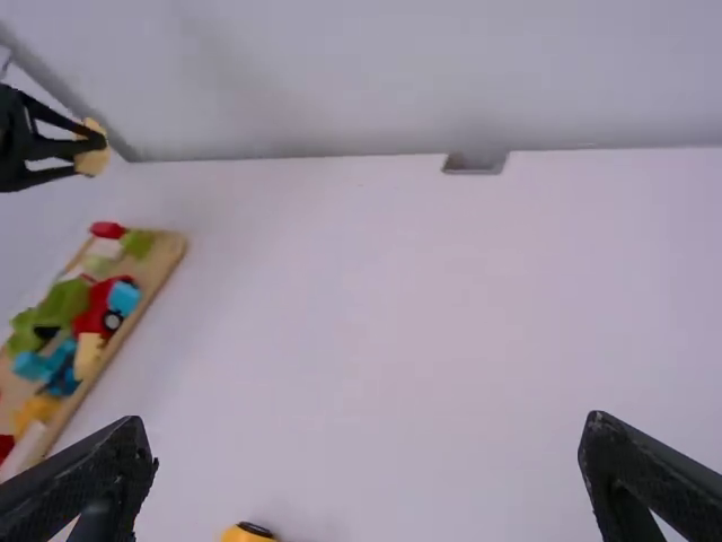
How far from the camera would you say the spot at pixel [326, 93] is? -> 0.519 metres
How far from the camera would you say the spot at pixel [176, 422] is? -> 0.439 metres
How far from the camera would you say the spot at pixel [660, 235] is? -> 0.322 metres
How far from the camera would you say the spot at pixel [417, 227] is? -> 0.438 metres
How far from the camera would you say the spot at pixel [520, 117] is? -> 0.429 metres
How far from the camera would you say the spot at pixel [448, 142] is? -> 0.498 metres
